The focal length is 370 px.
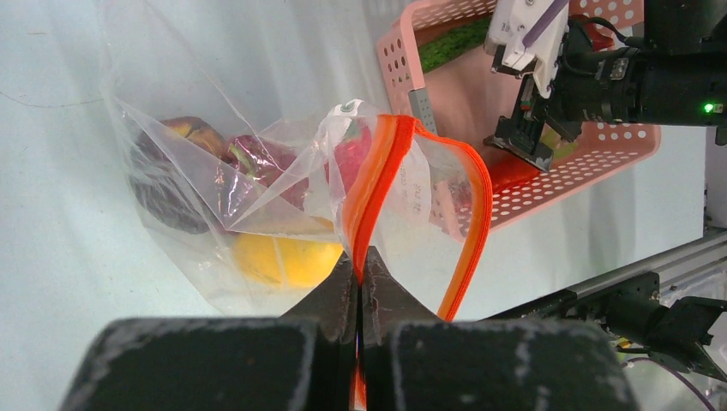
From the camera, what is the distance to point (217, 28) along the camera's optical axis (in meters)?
0.312

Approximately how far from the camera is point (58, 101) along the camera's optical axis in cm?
27.8

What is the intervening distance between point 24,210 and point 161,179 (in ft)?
0.325

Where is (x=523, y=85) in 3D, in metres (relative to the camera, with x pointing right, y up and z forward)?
(0.131, 0.101, 0.307)

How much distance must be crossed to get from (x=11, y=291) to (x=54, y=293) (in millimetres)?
26

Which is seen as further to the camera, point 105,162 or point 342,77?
point 342,77

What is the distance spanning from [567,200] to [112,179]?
0.513m

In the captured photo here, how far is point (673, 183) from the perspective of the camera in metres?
0.572

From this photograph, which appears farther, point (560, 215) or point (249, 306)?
point (560, 215)

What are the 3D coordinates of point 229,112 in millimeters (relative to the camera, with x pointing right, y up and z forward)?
(-121, 82, 324)

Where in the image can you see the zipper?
[377, 184]

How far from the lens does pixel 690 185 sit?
0.589m

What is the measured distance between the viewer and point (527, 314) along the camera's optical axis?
0.486 metres

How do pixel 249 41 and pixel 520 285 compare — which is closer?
pixel 249 41

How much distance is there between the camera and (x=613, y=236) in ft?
1.759

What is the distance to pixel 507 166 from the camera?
40.5cm

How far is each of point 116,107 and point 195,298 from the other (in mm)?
174

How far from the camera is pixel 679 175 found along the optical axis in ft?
1.887
